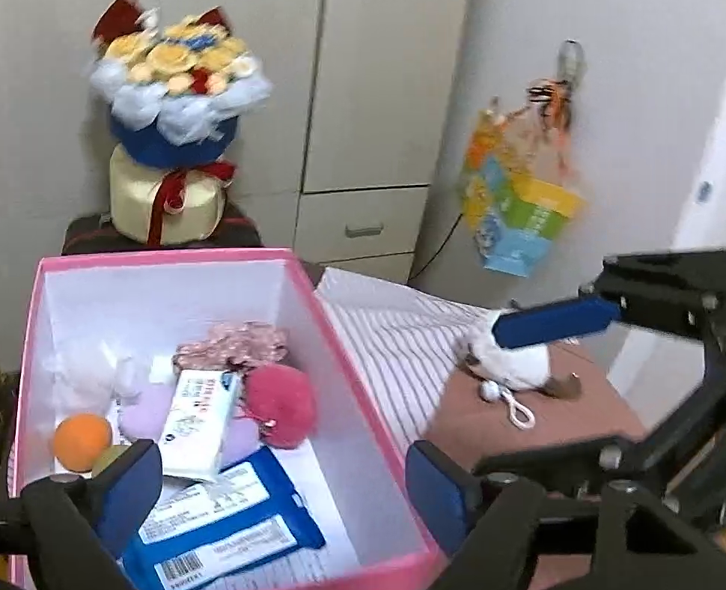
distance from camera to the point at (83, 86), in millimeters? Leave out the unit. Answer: 822
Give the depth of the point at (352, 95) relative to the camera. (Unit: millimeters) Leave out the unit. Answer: 1091
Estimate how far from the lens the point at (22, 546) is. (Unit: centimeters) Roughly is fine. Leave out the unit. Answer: 7
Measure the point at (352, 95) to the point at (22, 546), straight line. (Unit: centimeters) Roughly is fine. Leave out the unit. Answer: 111
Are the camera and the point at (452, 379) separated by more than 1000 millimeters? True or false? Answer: False.
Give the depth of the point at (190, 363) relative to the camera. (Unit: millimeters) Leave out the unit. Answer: 382
